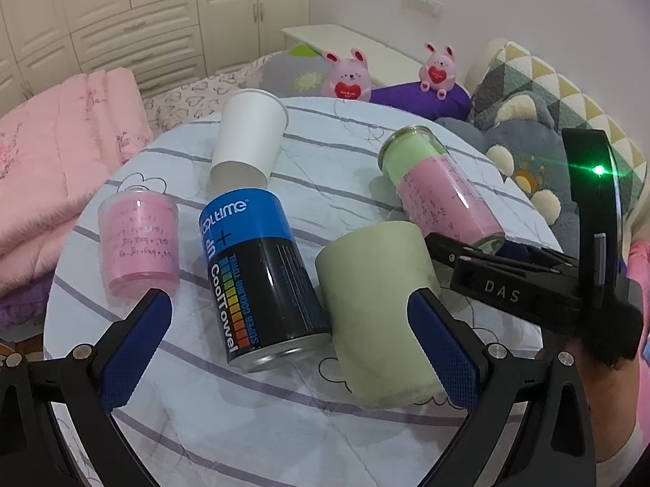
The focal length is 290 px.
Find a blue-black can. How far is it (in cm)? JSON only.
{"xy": [271, 319], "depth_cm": 14.0}
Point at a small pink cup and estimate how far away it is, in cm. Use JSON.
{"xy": [138, 220], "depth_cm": 18.5}
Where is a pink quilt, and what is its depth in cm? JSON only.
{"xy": [91, 116], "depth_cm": 74.9}
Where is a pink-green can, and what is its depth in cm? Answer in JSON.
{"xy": [438, 197], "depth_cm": 20.1}
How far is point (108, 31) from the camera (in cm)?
117.4
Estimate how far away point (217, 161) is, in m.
0.234
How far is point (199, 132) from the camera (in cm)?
33.4
